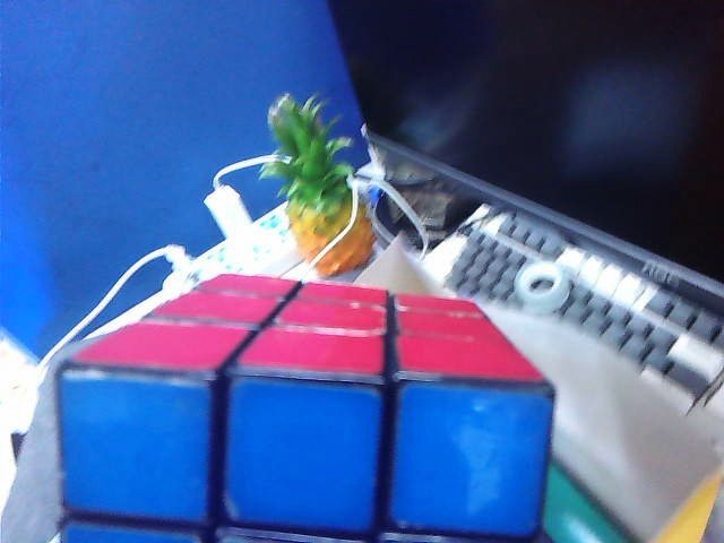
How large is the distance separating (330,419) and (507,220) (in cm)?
53.2

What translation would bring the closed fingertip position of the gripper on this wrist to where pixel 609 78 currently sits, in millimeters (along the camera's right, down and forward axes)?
(136, -138, 178)

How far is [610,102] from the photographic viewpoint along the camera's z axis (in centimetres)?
28.2

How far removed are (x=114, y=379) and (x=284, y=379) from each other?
2.3 centimetres

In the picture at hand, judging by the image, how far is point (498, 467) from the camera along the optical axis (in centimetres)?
7.3

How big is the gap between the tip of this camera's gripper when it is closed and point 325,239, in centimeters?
49.5

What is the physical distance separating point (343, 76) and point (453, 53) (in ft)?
1.366

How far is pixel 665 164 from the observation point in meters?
0.279

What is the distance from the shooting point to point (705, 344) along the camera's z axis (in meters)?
0.410

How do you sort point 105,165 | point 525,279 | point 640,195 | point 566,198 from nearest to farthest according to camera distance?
point 640,195, point 566,198, point 525,279, point 105,165

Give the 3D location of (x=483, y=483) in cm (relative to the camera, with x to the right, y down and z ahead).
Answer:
(1.6, 3.0, 7.3)

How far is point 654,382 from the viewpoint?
40.3cm

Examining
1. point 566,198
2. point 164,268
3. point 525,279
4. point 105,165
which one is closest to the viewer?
point 566,198

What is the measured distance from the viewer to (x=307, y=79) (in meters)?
0.709

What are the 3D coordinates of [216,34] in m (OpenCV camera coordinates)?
(-0.181, -0.280, 0.616)

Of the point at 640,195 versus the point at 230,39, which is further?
the point at 230,39

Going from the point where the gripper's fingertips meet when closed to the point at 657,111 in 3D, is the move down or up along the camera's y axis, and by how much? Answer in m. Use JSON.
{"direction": "up", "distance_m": 0.118}

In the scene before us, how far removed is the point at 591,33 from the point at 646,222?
0.385ft

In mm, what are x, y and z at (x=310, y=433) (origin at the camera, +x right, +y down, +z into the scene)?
(-8, 23, 72)

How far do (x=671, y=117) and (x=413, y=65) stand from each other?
0.197 meters

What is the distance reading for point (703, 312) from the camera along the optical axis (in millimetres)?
428

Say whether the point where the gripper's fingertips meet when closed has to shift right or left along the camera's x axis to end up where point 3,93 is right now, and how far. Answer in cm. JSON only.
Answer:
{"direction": "left", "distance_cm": 36.1}

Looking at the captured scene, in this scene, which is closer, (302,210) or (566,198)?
(566,198)

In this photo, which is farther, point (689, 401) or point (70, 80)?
point (70, 80)

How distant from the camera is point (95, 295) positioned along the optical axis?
667mm

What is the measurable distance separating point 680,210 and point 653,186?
20 millimetres

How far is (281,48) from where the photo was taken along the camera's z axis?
2.192ft
